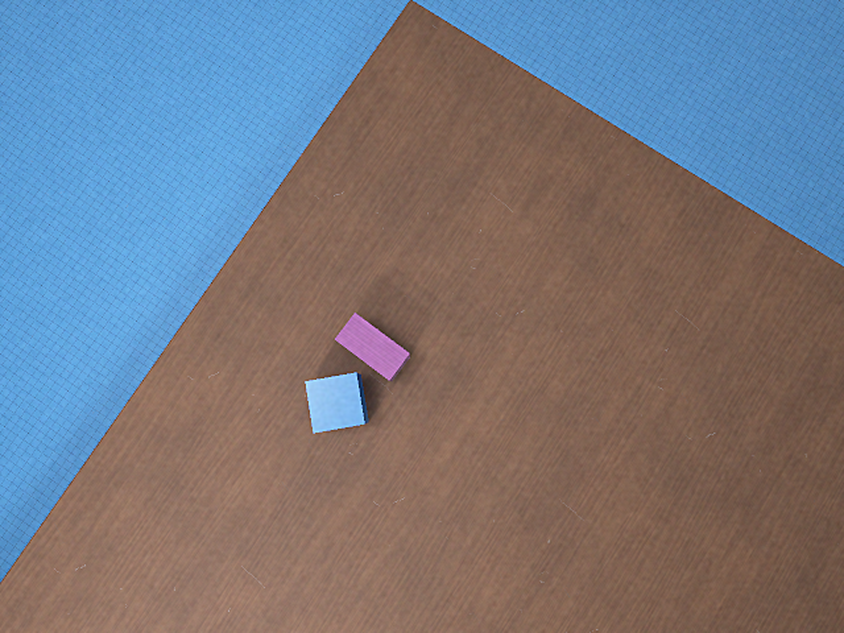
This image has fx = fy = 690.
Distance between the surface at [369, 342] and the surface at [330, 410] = 7.8 centimeters
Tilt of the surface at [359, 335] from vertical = 90 degrees
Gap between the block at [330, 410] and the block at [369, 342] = 1.3 centimeters
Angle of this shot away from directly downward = 7 degrees
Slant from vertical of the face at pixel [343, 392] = 90 degrees
